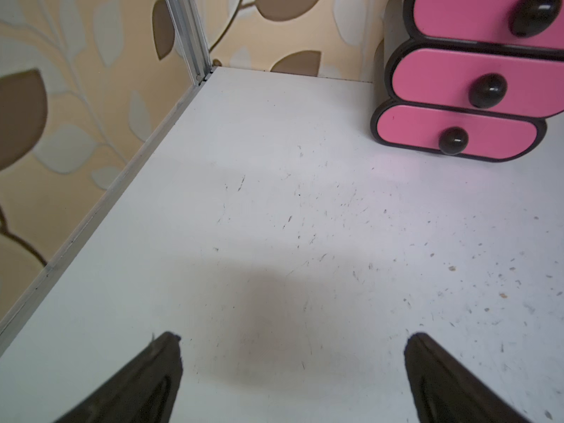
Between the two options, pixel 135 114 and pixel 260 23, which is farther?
pixel 260 23

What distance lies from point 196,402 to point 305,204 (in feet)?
0.630

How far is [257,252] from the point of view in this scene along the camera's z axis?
24.5 cm

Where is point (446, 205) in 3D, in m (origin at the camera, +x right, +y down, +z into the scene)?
(0.191, -0.006, 0.262)

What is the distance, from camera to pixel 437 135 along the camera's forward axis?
28.4 centimetres

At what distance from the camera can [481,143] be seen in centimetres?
27.4

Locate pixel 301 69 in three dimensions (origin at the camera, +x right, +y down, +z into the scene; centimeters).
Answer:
(4.0, -26.2, 46.2)

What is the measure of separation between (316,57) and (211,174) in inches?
12.01

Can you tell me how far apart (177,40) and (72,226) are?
13.63 inches

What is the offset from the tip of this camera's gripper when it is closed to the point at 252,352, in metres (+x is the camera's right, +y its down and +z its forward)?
(-0.029, 0.058, 0.100)

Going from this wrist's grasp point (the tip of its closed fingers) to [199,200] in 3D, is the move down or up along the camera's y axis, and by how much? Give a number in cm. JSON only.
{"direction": "up", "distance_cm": 6.2}

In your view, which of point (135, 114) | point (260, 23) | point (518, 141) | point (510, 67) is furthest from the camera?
point (260, 23)

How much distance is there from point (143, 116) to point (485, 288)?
19.61 inches

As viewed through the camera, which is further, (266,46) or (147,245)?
(266,46)

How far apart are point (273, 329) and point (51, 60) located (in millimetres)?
339

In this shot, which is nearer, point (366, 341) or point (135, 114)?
point (366, 341)

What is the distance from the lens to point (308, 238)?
0.250 metres

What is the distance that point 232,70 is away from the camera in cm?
45.4

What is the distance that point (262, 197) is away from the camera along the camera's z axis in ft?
0.931

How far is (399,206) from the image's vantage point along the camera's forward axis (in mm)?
265

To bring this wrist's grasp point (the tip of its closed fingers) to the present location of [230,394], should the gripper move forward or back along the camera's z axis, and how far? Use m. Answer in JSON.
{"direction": "forward", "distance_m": 0.086}

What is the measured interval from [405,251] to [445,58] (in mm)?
182

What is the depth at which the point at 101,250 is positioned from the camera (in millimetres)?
256

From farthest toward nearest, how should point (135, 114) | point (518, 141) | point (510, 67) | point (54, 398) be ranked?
point (135, 114) > point (518, 141) > point (510, 67) > point (54, 398)

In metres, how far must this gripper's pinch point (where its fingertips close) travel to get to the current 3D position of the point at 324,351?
0.116

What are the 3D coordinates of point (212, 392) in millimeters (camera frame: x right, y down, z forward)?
(-52, 128, 183)

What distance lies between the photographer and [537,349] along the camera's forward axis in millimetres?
181
